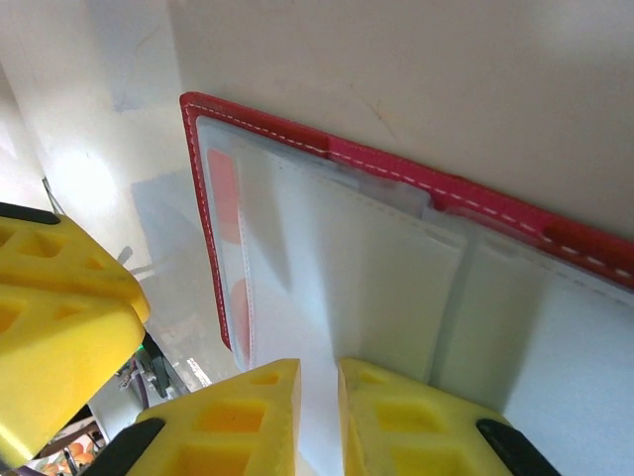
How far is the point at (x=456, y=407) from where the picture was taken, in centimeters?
The camera sees the point at (x=456, y=407) at a depth of 6.7 cm.
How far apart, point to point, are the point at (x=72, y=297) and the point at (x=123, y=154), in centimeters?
A straight line from the point at (x=72, y=297) to the point at (x=123, y=154) would be 12.9 cm long.
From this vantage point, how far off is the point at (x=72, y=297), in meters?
The point at (x=72, y=297) has a depth from the camera of 0.096 m.
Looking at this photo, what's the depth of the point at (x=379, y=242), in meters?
Measured from the camera, the point at (x=379, y=242) is 0.073 m away.
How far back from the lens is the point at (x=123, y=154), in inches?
The camera is separated from the point at (x=123, y=154) by 8.0 in.
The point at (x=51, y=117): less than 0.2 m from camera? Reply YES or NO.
NO.
